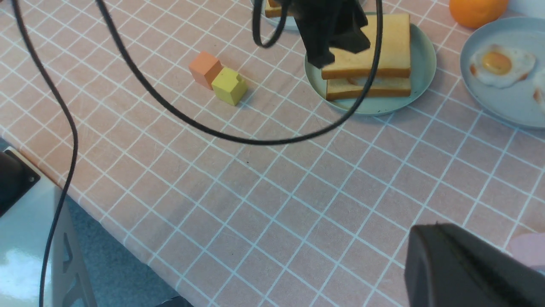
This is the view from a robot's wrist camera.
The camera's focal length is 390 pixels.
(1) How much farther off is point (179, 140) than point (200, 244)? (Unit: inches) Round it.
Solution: 3 inches
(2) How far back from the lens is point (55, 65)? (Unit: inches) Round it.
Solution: 26 inches
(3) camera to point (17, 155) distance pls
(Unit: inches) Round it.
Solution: 23 inches
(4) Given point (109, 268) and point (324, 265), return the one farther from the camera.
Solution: point (109, 268)
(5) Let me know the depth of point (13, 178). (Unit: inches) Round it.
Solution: 21 inches
